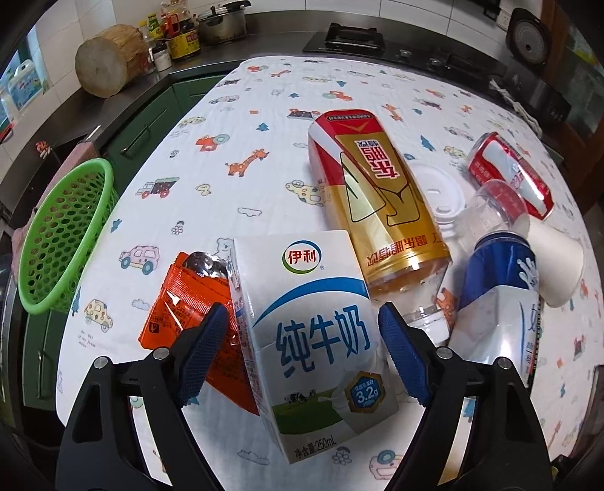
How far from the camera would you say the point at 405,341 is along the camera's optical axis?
0.262ft

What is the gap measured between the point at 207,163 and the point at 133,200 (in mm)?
99

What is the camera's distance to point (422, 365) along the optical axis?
6.5 cm

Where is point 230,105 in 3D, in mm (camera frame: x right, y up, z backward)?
(-115, 215, -303)

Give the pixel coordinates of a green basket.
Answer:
[64, 234]

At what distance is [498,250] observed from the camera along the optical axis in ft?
0.372

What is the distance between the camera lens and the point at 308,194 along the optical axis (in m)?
0.206

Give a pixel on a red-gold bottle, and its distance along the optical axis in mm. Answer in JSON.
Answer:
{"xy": [378, 196], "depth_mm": 122}

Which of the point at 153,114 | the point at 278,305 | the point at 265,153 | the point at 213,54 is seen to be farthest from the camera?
the point at 213,54

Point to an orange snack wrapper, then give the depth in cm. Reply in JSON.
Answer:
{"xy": [181, 306], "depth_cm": 11.8}

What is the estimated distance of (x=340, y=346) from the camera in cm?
9.6

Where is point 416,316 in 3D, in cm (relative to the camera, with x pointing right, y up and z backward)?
(5.9, -3.8, -10.8)

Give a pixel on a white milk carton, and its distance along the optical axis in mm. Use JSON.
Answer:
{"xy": [310, 332], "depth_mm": 94}

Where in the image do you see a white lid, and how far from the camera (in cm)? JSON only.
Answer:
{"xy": [438, 193], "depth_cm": 18.6}

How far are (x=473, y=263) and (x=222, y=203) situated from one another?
0.699 feet

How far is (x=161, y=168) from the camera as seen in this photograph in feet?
0.770

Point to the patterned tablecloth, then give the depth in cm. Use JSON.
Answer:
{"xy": [264, 125], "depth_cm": 26.5}

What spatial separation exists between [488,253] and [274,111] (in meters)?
0.299

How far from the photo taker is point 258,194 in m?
0.207

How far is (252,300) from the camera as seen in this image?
9.2 cm

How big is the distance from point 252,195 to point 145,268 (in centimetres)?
11.9

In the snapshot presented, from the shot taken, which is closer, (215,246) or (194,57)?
(215,246)

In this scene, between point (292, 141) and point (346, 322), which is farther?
point (292, 141)
